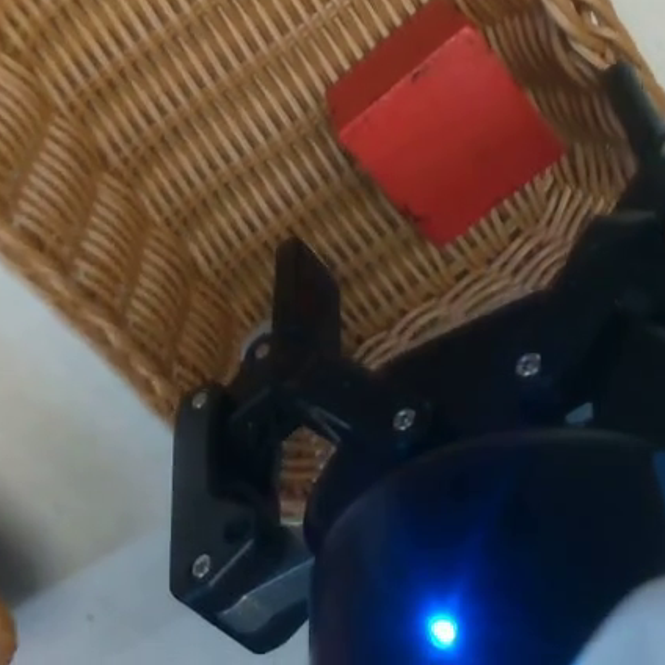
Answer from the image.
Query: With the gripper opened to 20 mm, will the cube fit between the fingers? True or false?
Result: False.
